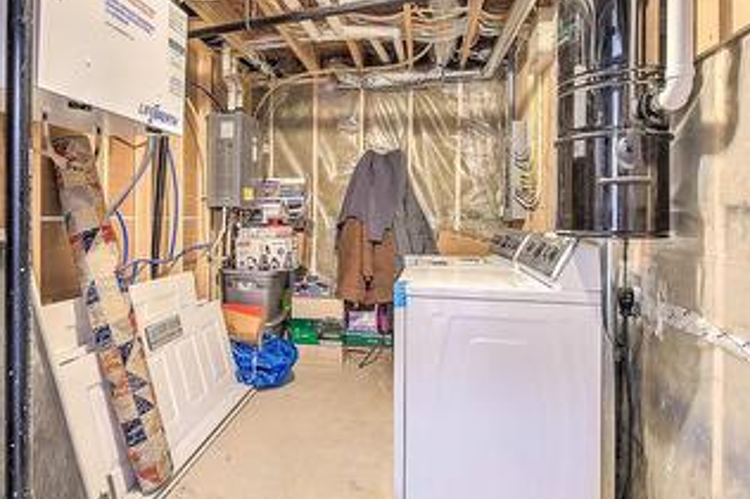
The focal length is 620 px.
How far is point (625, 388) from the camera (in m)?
2.117
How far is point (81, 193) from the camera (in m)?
2.367
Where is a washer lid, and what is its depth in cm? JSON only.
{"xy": [482, 286], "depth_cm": 204.7}
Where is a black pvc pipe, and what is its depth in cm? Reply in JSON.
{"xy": [378, 1], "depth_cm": 291.8}
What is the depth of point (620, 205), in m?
1.652
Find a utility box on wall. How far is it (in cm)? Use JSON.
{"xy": [72, 29], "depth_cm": 163.5}
